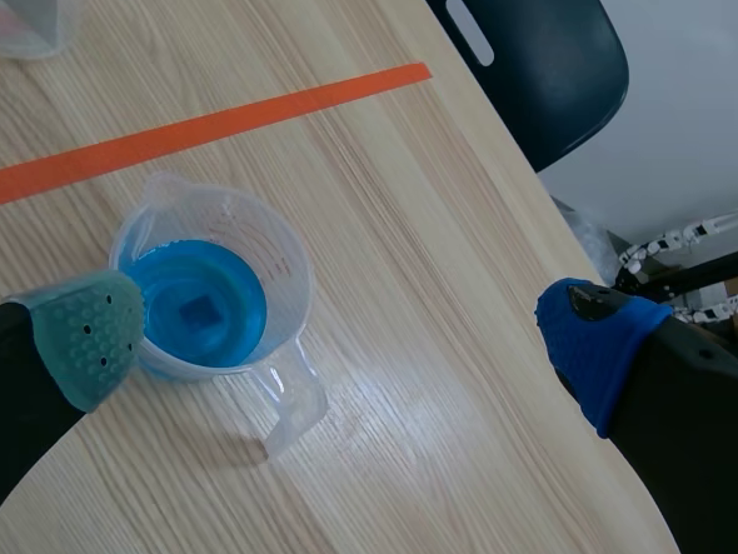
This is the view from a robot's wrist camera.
[request] Work out how far the spot at column 114, row 300 is from the camera's viewpoint. No need to be exact. Write numbers in words.
[reply] ten centimetres
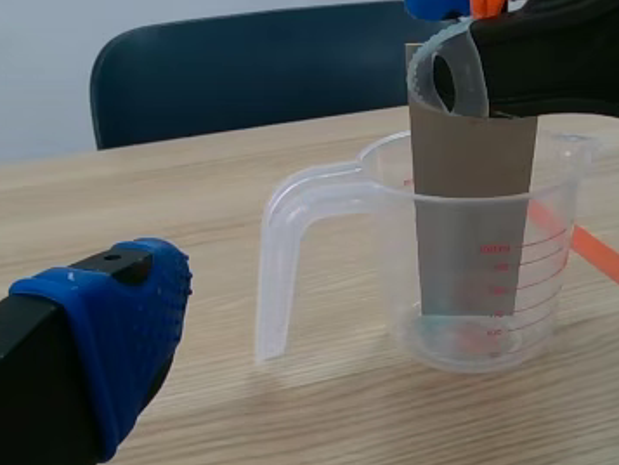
[request] Work out how far the spot at column 576, row 271 is from the camera's viewpoint. No need to be exact. Write numbers in words.
[reply] thirty-five centimetres
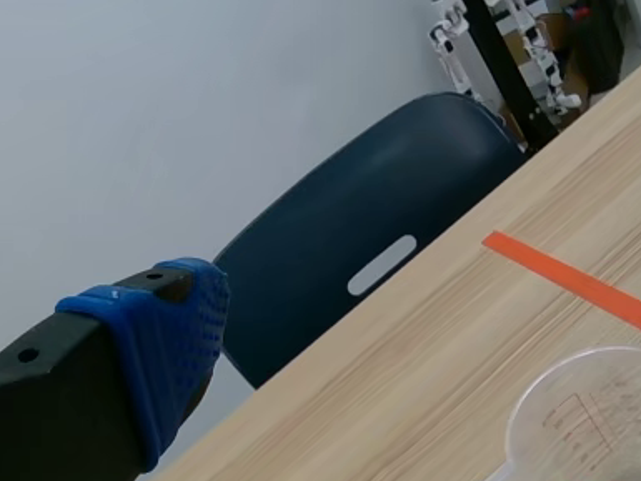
[request] Work out how far the spot at column 586, row 225 is from the camera's viewpoint. No need to be exact. Write numbers in words.
[reply] fifty-four centimetres
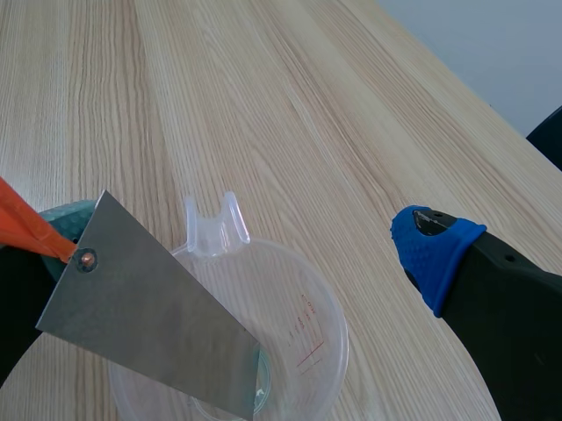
[request] Work out how far the spot at column 522, row 360 is from the camera's viewpoint. No need to be exact. Write numbers in words.
[reply] seven centimetres
